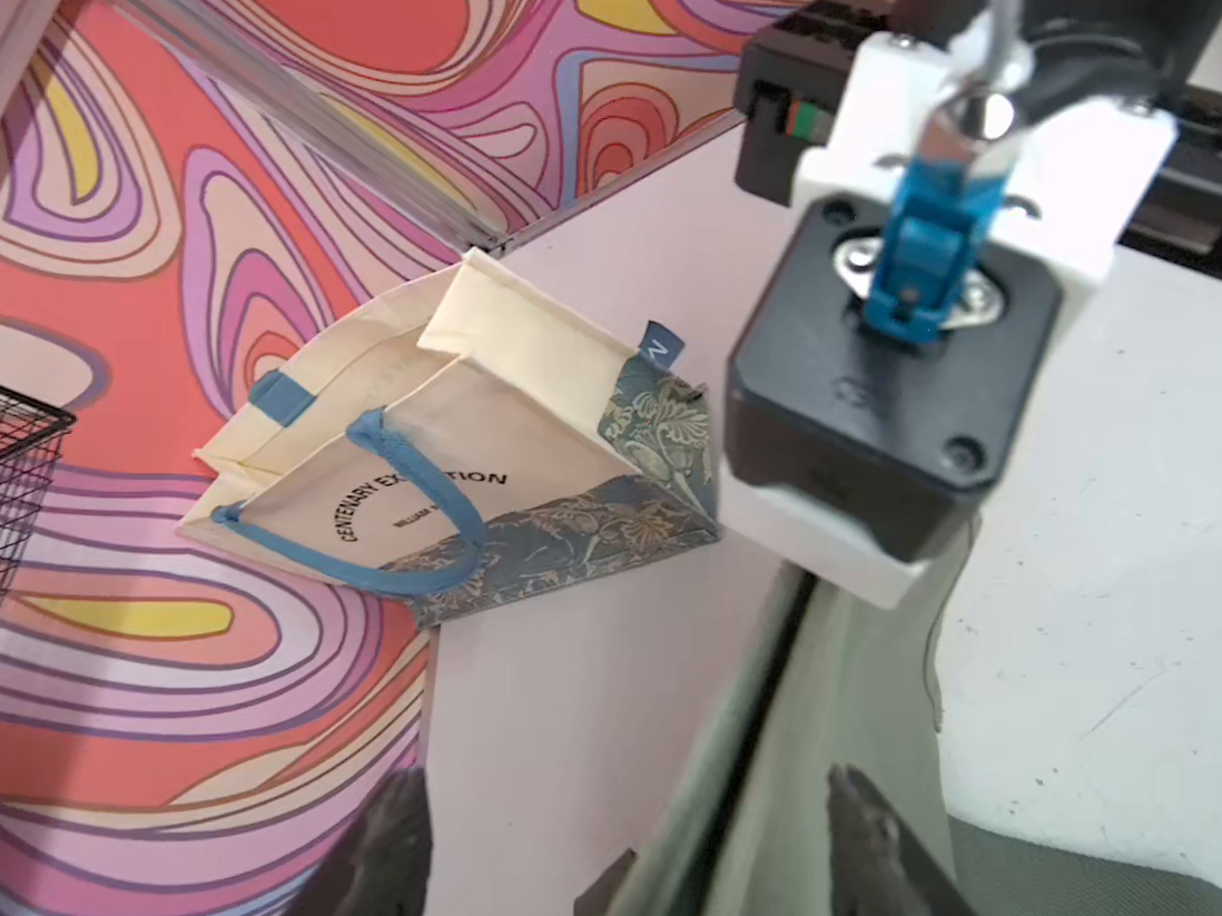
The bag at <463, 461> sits 19.0 in from the camera.
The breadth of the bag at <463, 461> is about 14.8 in.
